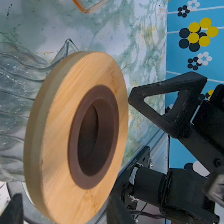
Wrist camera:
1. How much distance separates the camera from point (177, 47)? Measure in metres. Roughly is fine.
0.71 metres.
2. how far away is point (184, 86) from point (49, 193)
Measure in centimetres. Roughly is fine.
17 centimetres.
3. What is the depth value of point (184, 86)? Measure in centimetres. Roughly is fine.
23 centimetres.
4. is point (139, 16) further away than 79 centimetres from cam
Nope.
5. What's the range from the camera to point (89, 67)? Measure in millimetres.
123 millimetres.
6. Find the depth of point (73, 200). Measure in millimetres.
128 millimetres.
